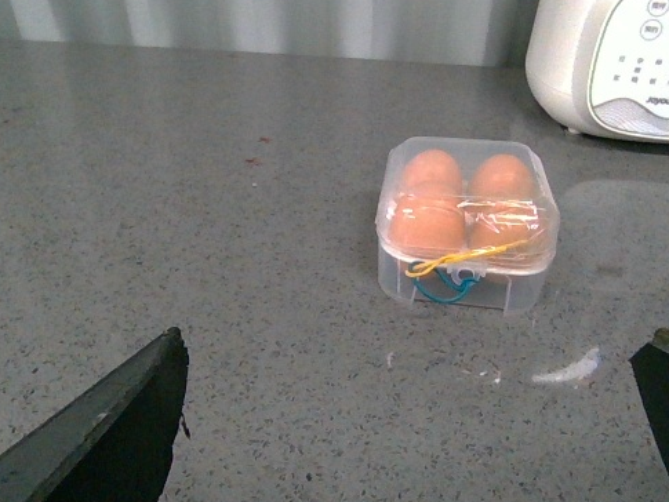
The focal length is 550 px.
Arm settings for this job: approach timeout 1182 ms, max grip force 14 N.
Query: Is the spot at column 157, row 71 more distant from the camera than 53 centimeters? Reply YES or NO.
Result: YES
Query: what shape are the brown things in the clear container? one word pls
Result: Oval
Query: Is the gap between the camera and the box at pixel column 468, row 225 smaller than 54 centimeters? Reply YES or NO.
Result: YES
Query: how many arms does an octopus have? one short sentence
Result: An octopus has eight arms.
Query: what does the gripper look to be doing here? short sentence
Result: It looks to be going for the clear container on the table, with its jaws open.
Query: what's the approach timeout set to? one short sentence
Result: The approach timeout is set to 1182 ms.
Query: What distance is there between the spot at column 10, row 386 and the box at pixel column 468, row 225? Round it. Reply in plain English.
Result: I'd say 24 centimeters.
Query: Which sits in front relative to the camera, the spot at column 10, row 386 or the spot at column 559, row 64? Reply in plain English.
Result: Should be the spot at column 10, row 386.
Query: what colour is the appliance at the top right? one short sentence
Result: It's white.
